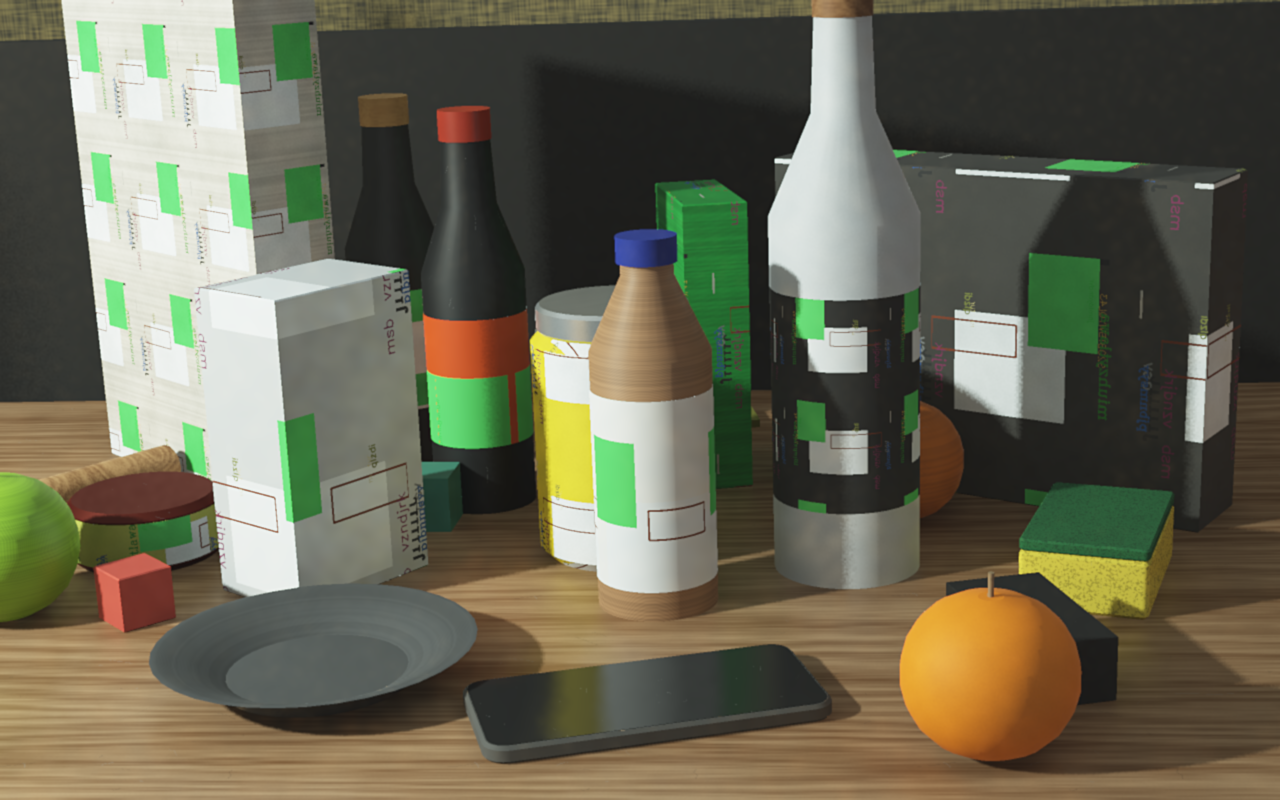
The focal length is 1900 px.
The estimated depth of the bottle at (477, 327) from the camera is 1078 millimeters.
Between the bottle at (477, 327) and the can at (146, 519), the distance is 210 millimeters.
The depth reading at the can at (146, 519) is 1016 millimeters.
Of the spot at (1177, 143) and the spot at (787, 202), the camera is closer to the spot at (787, 202).
